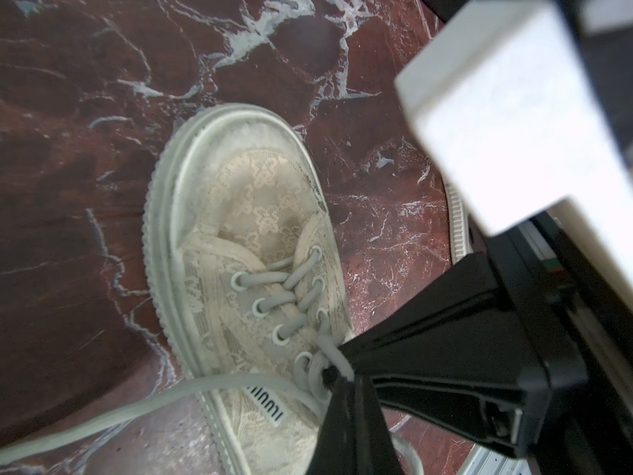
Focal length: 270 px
### Is it untrue that the shoe at [243, 266] is not left of the marble at [93, 75]?
no

### After turning the image a quarter turn clockwise, would the marble at [93, 75] sit below or above the shoe at [243, 266]?
above

